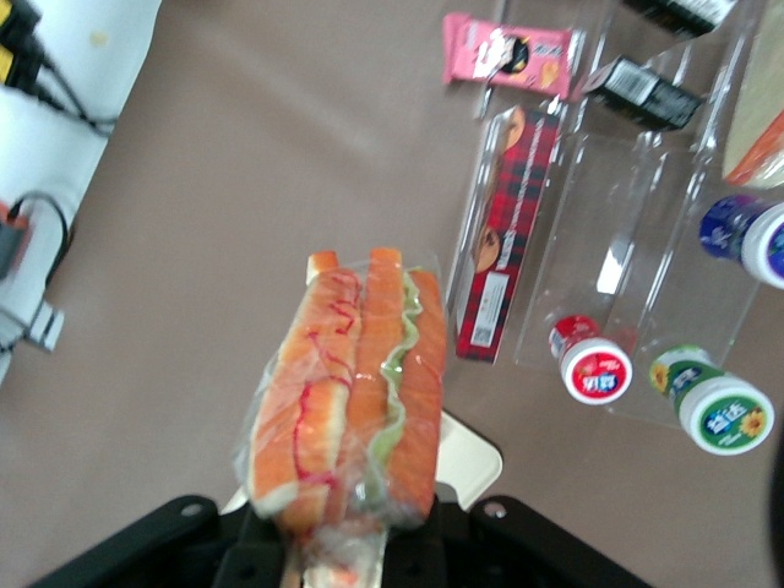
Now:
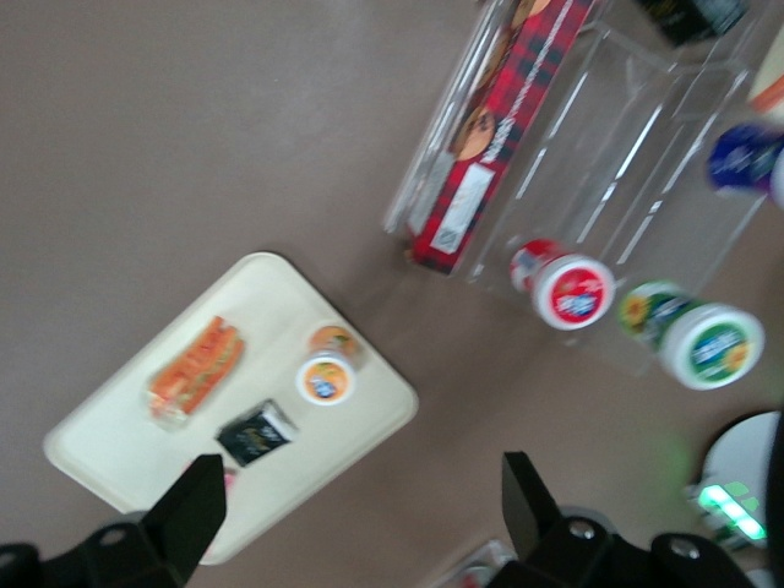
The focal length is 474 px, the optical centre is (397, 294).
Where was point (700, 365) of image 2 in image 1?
[717, 434]
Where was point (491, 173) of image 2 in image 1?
[507, 276]
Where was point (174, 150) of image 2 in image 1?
[267, 290]
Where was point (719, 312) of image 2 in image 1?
[725, 385]
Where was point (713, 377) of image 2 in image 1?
[734, 444]
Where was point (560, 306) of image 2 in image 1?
[586, 386]
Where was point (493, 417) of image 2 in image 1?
[580, 463]
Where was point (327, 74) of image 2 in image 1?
[367, 207]
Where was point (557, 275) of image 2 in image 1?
[576, 361]
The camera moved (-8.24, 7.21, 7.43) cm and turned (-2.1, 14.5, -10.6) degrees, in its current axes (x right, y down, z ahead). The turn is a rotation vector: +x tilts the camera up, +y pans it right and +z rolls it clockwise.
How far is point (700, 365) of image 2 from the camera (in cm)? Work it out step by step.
Same point in image 1: (717, 434)
Lens distortion: small
Without the rotation = (717, 434) rotated by (2.1, -14.5, 10.6) degrees = (539, 440)
Shift in x = 539 - 700 = -161 px
Pixels from centre = 539 - 397 = 142 px
Depth = (focal length * move right - pixels from centre * move ahead) / shift = (474 * (-8.24) - 142 * 7.43) / (-161) = (-3905.76 - 1055.06) / (-161) = -4960.82 / (-161) = 30.8 cm
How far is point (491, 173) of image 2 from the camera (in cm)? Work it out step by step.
Same point in image 1: (507, 276)
Lens distortion: small
Without the rotation = (507, 276) rotated by (2.1, -14.5, 10.6) degrees = (389, 268)
Shift in x = 389 - 491 = -102 px
Pixels from centre = 389 - 397 = -8 px
Depth = (focal length * move right - pixels from centre * move ahead) / shift = (474 * (-8.24) - (-8) * 7.43) / (-102) = (-3905.76 - (-59.44)) / (-102) = -3846.32 / (-102) = 37.7 cm
